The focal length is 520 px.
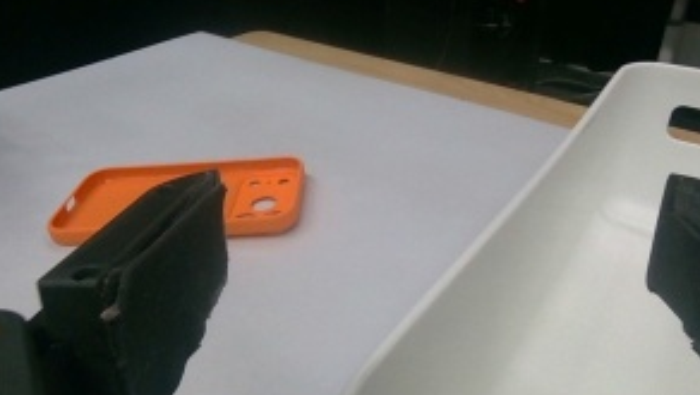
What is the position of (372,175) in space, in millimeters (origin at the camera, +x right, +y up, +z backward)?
(17, 16, -374)

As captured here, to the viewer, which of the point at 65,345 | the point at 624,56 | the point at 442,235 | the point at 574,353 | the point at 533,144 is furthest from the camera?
the point at 624,56

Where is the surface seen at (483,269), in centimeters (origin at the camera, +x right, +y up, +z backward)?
(4.2, -2.3, -16.4)

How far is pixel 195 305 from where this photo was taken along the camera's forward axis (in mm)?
83

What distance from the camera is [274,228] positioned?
320mm

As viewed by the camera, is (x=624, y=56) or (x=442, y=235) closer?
(x=442, y=235)

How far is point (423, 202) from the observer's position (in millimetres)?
342

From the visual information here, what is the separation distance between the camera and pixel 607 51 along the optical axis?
6.664ft

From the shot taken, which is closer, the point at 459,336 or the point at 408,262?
the point at 459,336

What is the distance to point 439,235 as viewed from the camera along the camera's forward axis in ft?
1.026

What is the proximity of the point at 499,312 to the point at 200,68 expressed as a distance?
478 millimetres

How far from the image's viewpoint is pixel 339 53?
64.9 centimetres

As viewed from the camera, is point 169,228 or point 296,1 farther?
point 296,1

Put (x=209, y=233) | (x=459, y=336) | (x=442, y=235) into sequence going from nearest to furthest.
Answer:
(x=209, y=233) < (x=459, y=336) < (x=442, y=235)

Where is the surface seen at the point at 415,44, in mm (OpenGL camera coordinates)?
(213, 493, -1637)

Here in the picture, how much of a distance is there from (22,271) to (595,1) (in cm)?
216.1

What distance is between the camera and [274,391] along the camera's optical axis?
0.232 meters

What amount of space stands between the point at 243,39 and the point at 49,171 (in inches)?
14.55

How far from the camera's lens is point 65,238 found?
322mm

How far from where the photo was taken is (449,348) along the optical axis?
0.524 ft

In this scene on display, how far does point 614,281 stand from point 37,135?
457 millimetres

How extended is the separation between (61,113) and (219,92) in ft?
0.464

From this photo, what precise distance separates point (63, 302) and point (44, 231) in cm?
32.0
